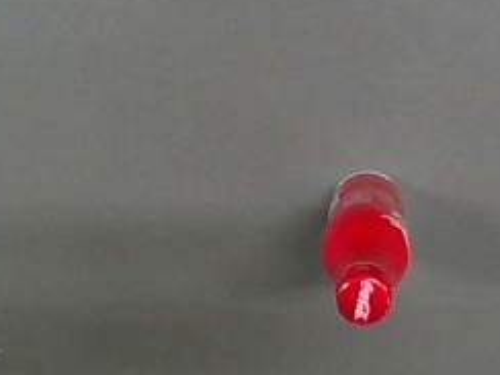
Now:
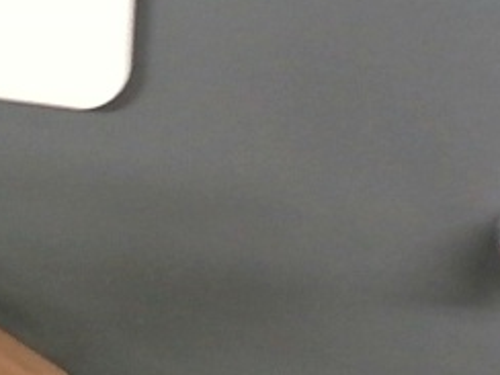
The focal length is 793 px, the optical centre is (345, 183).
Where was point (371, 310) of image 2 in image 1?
[223, 304]
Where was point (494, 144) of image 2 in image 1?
[310, 123]
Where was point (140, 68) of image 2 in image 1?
out of view
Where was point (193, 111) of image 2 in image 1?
[12, 134]
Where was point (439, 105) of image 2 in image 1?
[250, 93]
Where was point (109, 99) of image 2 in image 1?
out of view
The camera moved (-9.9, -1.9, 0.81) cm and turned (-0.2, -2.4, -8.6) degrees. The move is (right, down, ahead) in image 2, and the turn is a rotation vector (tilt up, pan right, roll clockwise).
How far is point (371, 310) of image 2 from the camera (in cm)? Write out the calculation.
Same point in image 1: (223, 304)
Lens distortion: small
Without the rotation = (223, 304) rotated by (0.2, 2.4, 8.6) degrees = (240, 283)
Parallax in x = 240 − 371 = -131 px
Pixels from centre = 240 − 345 = -105 px
Depth = (focal length × move right − pixels from centre × move ahead) ÷ parallax = (793 × (-9.9) − (-105) × 0.81) ÷ (-131) = (-7850.7 − (-85.05)) ÷ (-131) = -7765.65 ÷ (-131) = 59.3 cm
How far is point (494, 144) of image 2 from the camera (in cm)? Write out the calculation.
Same point in image 1: (310, 123)
Lens distortion: small
Without the rotation = (310, 123) rotated by (0.2, 2.4, 8.6) degrees = (353, 118)
Parallax in x = 353 − 494 = -141 px
Pixels from centre = 353 − 345 = 8 px
Depth = (focal length × move right − pixels from centre × move ahead) ÷ parallax = (793 × (-9.9) − 8 × 0.81) ÷ (-141) = (-7850.7 − 6.48) ÷ (-141) = -7857.18 ÷ (-141) = 55.7 cm
